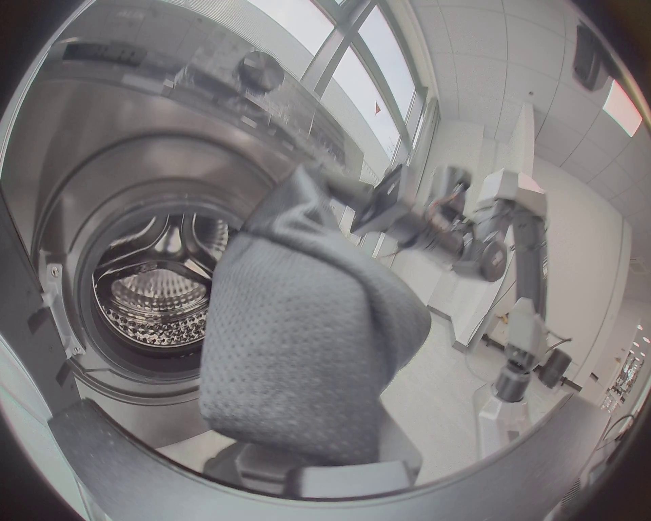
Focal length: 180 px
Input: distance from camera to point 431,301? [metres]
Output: 2.166 metres
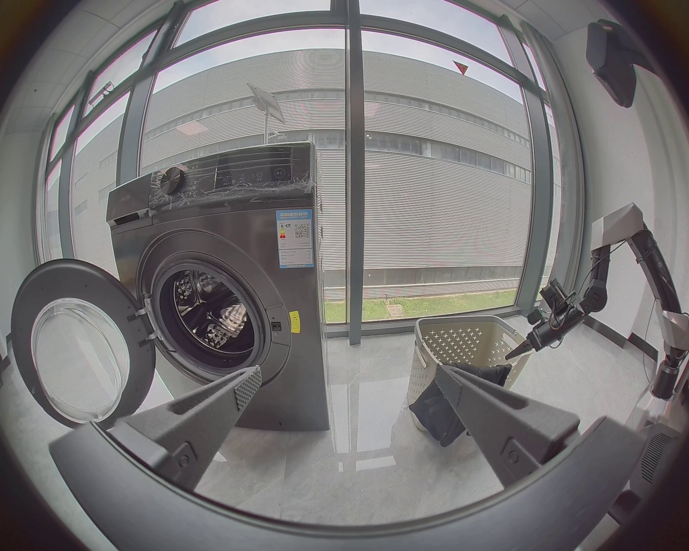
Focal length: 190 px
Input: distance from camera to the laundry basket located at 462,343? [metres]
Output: 0.652 metres
